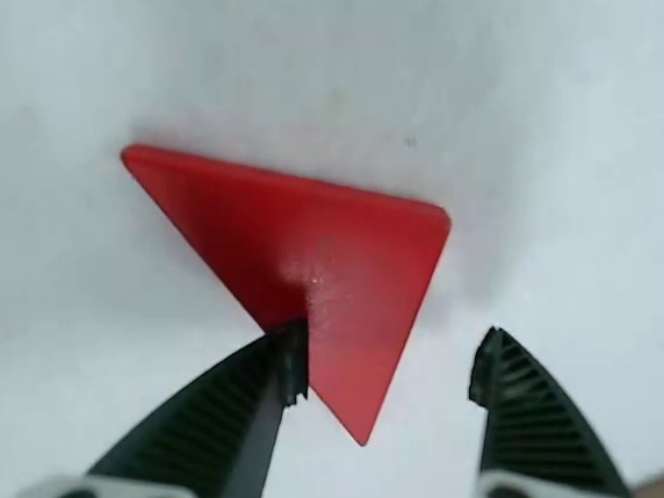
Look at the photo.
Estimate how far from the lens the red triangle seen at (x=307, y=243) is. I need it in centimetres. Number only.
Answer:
11.1
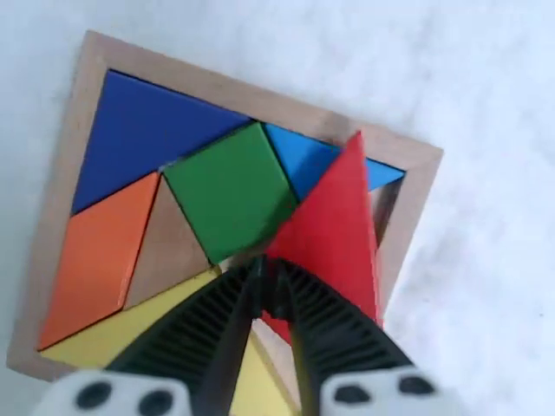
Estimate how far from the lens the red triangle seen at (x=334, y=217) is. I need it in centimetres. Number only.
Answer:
11.4
